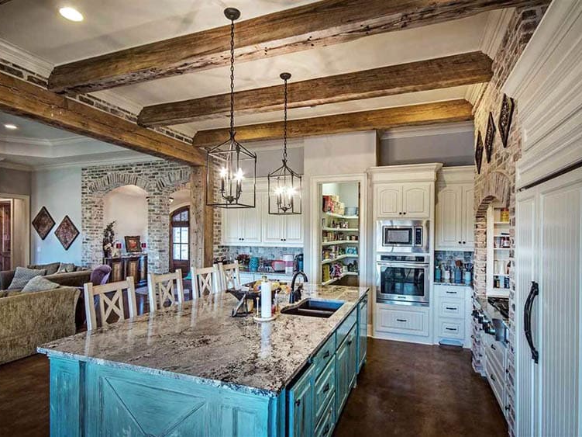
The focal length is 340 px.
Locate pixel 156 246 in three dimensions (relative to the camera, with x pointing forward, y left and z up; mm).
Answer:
(7319, 2904, -600)

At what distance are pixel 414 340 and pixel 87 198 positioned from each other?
287 inches

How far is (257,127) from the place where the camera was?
517 centimetres

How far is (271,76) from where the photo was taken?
3673 mm

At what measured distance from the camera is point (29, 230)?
8.24 m

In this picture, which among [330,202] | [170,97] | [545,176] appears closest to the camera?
[545,176]

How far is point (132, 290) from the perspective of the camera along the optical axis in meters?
2.74

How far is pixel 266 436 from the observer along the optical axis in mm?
1513

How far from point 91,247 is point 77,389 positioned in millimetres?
6563

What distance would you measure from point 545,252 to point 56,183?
9.28 m

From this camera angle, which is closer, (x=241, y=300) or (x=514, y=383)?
(x=514, y=383)

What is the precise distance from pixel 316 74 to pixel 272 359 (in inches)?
117

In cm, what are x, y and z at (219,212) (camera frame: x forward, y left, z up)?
(623, 131, 12)

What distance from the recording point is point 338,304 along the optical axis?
3.29 m

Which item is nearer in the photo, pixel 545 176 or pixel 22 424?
pixel 545 176

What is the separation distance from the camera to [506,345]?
8.87 feet

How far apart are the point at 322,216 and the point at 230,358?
3954mm

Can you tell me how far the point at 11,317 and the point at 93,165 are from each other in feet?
14.7

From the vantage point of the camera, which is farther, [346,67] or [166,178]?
[166,178]

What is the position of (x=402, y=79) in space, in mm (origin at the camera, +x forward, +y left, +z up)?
(3387, -1120, 1391)

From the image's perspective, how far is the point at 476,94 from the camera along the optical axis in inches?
151

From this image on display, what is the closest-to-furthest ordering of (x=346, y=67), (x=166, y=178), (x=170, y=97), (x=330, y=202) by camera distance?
(x=346, y=67), (x=170, y=97), (x=330, y=202), (x=166, y=178)

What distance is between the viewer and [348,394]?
10.2 feet
